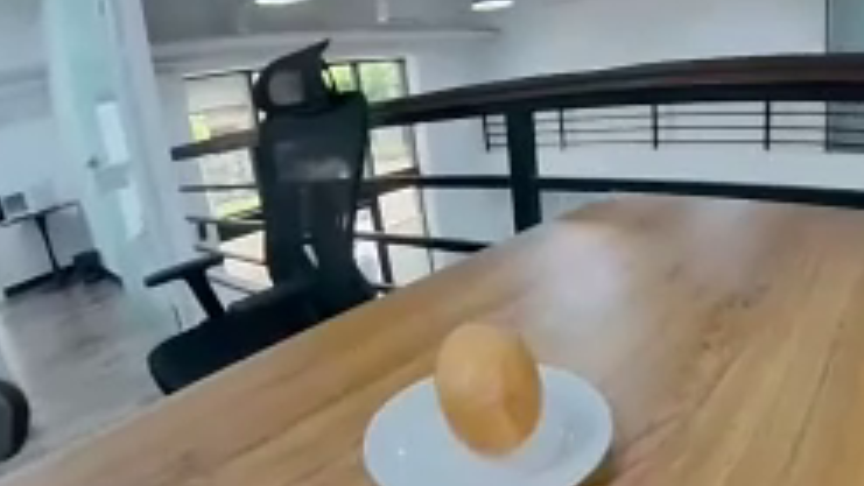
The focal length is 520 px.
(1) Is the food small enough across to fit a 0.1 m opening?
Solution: yes
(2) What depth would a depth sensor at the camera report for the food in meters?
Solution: 0.281 m
